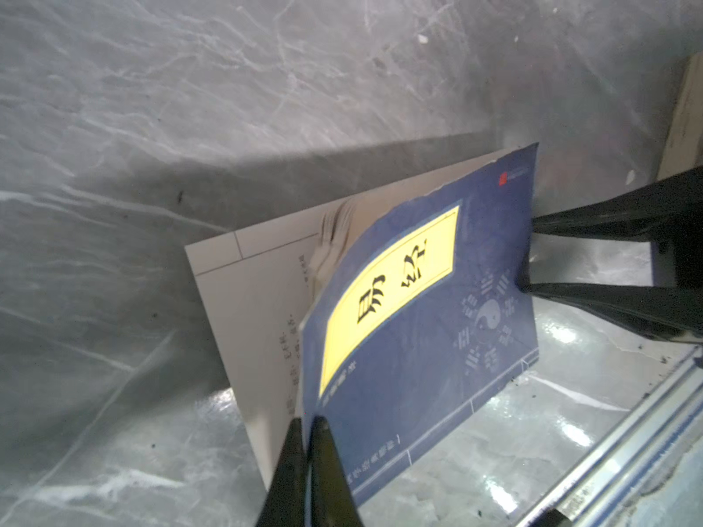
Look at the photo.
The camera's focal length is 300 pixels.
Note to self: check how much farther pixel column 646, row 31 is from the camera than pixel column 128, row 207. A rough figure will do. Reply in plain English.
It's 6 in farther away.
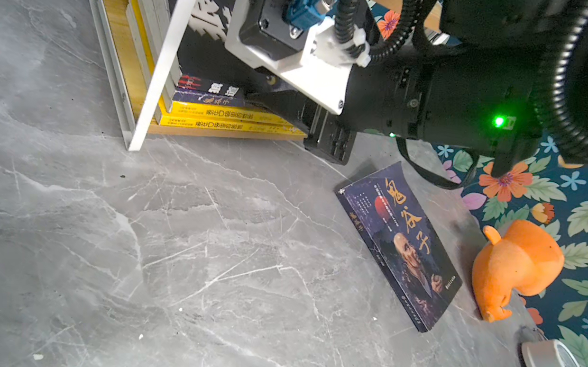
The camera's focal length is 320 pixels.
Note to self: check how much farther pixel column 322, row 117 is from the camera than pixel column 537, row 30. A rough figure will do. Reply in plain English.
It's 3 in farther away.
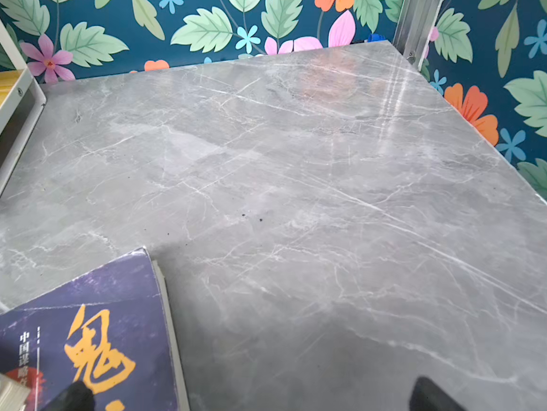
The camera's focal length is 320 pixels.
Note to self: check how much farther pixel column 456, row 182 is from the camera than pixel column 183, row 329. A rough figure will do. Reply in plain English.
It's 3 in farther away.
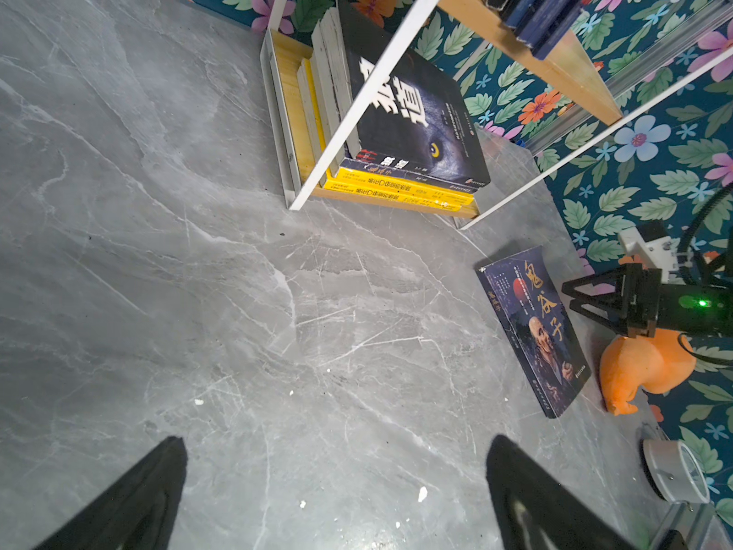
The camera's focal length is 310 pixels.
Note to self: check how much farther pixel column 658, row 180 is from the camera than pixel column 347, row 250. A rough figure will do. Reply in plain English.
It's 14 in farther away.
